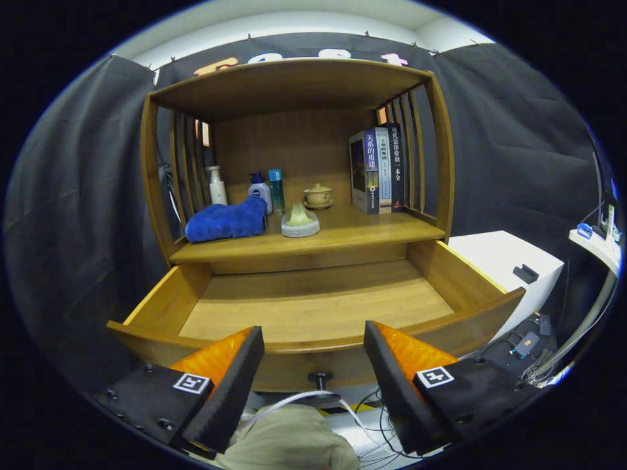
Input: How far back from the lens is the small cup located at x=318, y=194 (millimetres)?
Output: Somewhere near 607 millimetres.
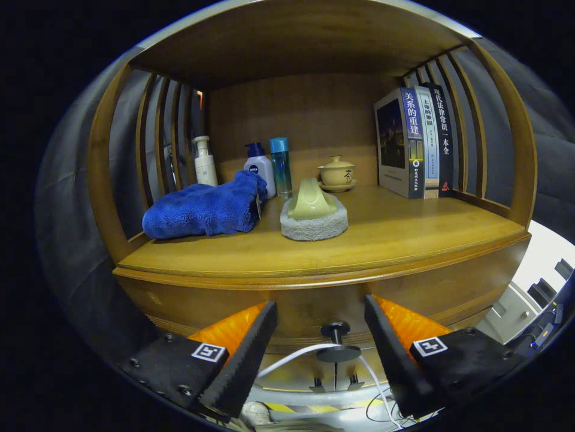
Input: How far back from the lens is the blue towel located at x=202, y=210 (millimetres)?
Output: Somewhere near 227 millimetres.
